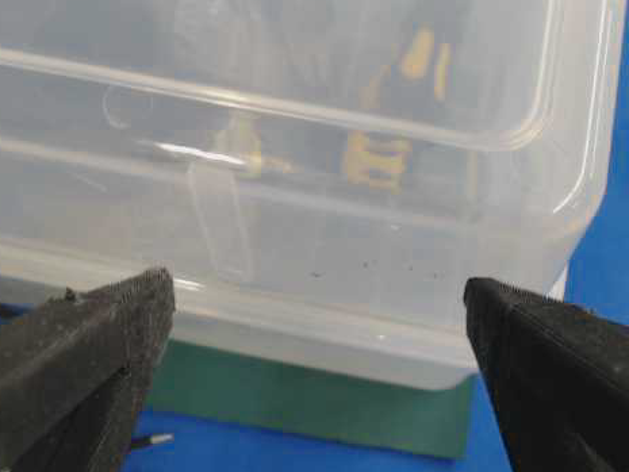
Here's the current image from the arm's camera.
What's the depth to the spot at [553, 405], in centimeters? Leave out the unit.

11.9

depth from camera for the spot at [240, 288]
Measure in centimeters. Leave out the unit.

21.6

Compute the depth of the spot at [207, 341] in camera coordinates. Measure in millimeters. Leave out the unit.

282

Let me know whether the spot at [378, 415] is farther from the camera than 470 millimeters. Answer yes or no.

no

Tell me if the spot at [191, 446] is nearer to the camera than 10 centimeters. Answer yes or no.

no

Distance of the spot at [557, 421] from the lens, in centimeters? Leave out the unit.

13.3

